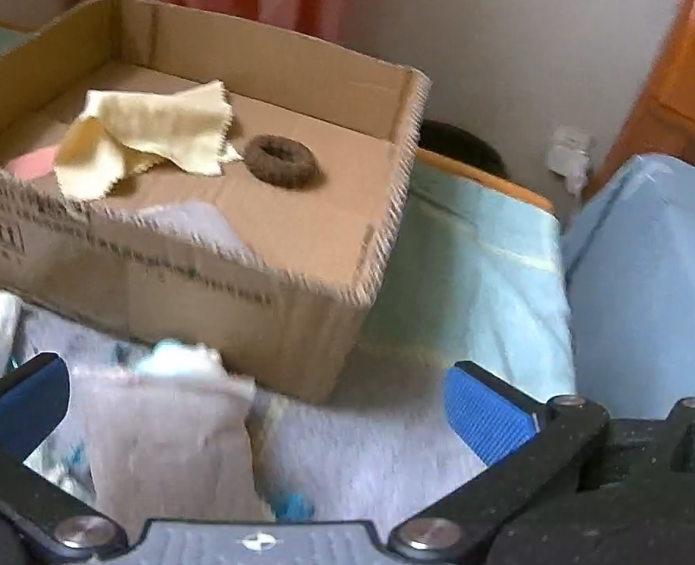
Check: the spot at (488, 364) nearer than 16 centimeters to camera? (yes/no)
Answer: No.
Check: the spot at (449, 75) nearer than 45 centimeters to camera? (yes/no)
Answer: No.
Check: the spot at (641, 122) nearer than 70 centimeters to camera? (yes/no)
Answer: No.
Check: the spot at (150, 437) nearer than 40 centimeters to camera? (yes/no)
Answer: Yes.
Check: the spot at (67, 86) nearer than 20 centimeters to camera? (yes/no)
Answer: No.
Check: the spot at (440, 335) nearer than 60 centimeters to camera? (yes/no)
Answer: Yes.
